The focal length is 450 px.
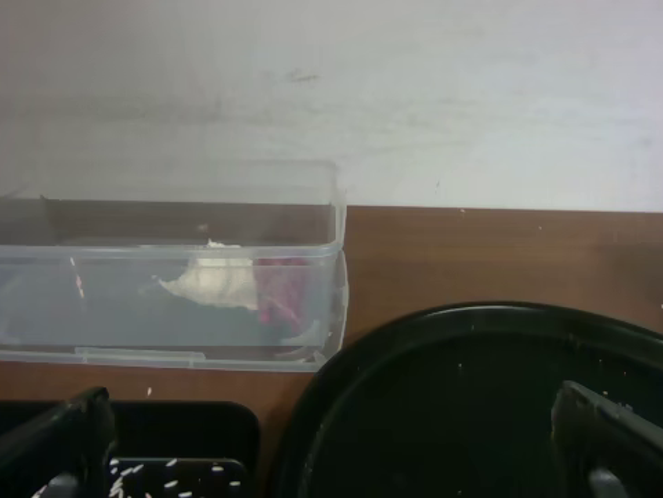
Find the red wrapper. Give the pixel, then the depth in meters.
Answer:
(283,293), 0.323 meters

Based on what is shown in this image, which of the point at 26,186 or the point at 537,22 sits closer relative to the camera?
the point at 537,22

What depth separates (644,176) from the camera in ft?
1.979

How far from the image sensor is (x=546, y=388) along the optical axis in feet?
1.087

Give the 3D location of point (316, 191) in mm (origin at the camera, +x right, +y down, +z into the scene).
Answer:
(-20, -81, 634)

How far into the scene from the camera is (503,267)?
491 mm

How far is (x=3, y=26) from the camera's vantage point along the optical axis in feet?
1.775

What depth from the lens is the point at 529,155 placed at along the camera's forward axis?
596 mm

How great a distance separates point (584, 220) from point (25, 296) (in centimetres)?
63.0

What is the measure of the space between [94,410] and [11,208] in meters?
0.428

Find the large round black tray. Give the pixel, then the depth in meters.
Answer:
(517, 401), 0.321 meters

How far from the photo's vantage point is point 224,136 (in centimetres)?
60.0

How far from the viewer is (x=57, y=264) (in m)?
0.312

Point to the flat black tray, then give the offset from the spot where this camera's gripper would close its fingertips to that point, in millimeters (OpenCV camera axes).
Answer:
[199, 423], offset (-79, 70, 171)

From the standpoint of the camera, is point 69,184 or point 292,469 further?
point 69,184

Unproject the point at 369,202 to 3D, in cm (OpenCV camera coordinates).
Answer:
(5.4, -6.6, 63.9)

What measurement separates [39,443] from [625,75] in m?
0.670

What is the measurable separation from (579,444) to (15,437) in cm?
9.9

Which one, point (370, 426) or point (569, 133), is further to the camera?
point (569, 133)

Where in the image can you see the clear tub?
(58, 277)

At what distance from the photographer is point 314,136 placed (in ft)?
1.953
